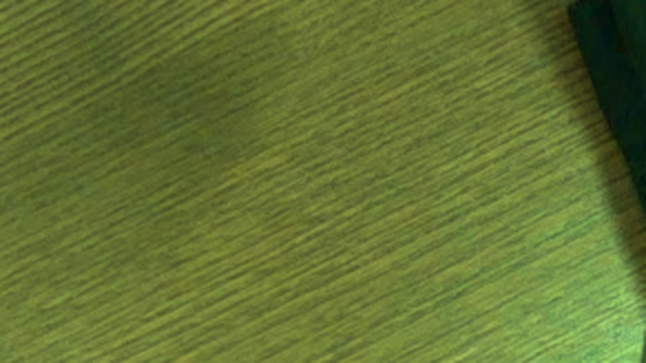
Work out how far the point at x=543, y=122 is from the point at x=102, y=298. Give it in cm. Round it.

13 centimeters

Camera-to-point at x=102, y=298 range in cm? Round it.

20 centimeters

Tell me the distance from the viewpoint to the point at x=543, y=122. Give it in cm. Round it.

19 centimeters

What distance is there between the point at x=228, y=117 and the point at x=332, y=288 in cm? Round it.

5 centimeters

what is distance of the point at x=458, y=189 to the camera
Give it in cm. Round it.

19 centimeters

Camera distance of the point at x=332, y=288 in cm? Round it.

19 centimeters

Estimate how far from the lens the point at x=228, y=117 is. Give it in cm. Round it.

19 centimeters

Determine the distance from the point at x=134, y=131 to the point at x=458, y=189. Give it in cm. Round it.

9 centimeters

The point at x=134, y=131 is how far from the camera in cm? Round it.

19 centimeters

